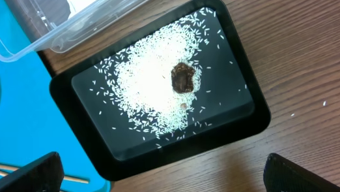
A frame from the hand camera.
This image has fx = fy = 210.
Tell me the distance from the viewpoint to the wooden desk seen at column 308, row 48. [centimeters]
approx. 28.0 cm
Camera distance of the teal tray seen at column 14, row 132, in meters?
approx. 0.390 m
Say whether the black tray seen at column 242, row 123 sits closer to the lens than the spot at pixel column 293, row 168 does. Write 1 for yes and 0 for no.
0
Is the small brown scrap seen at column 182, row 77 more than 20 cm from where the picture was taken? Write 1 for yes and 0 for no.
1
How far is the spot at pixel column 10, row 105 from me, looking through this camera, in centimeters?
approx. 37.3 cm
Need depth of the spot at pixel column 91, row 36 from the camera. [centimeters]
approx. 31.4 cm
